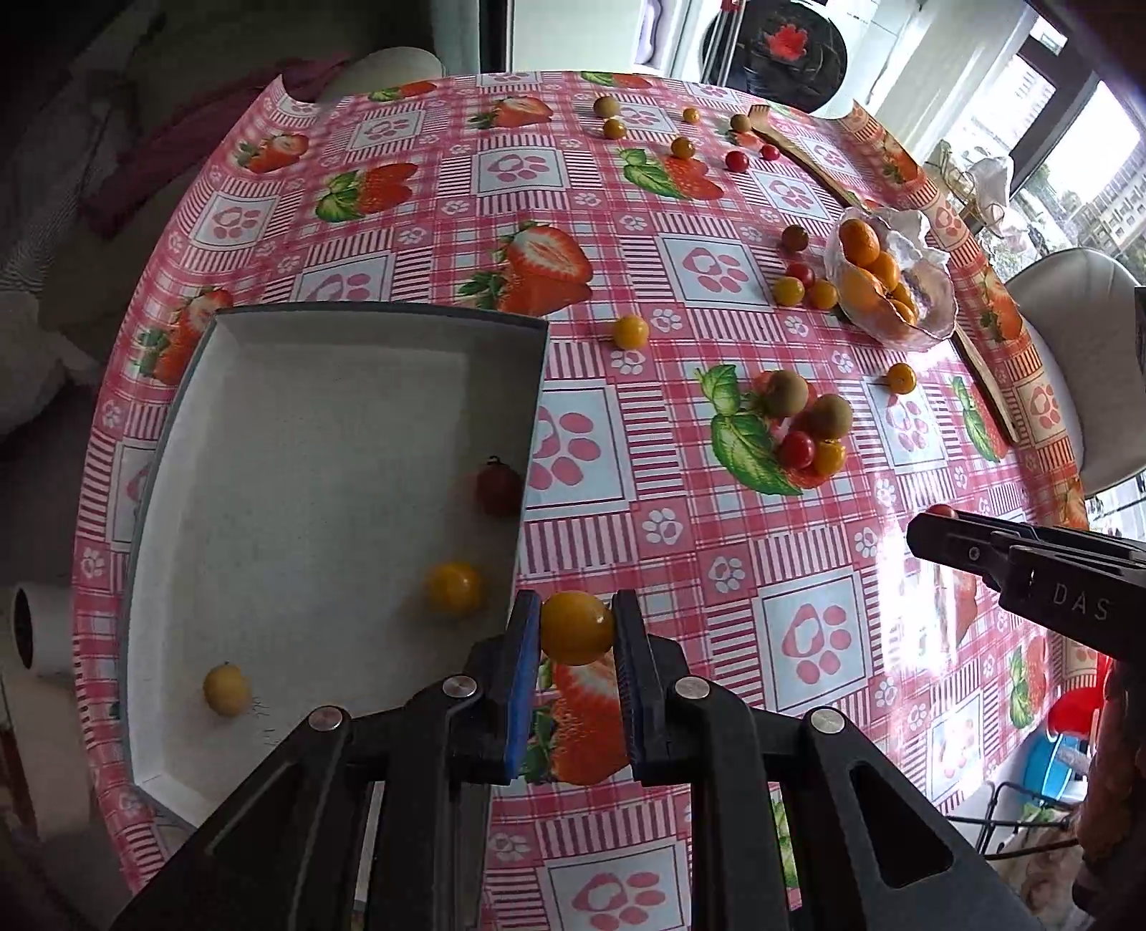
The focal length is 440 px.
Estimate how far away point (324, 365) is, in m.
0.219
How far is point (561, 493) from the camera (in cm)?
21.6
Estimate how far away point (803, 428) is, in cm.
24.0
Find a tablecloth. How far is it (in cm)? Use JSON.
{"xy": [717, 545], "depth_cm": 21.6}
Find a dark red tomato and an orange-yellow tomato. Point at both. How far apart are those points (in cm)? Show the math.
Dark red tomato: pixel (500, 489), depth ≈ 19.3 cm
Orange-yellow tomato: pixel (453, 589), depth ≈ 17.4 cm
Gap across the image ≈ 4.4 cm
Depth gap = 19.3 - 17.4 = 1.9 cm
Straight-line distance = √(gap across the image² + depth gap²) = √(4.4² + 1.9²) = 4.8 cm
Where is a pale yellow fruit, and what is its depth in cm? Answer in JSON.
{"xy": [226, 690], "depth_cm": 14.2}
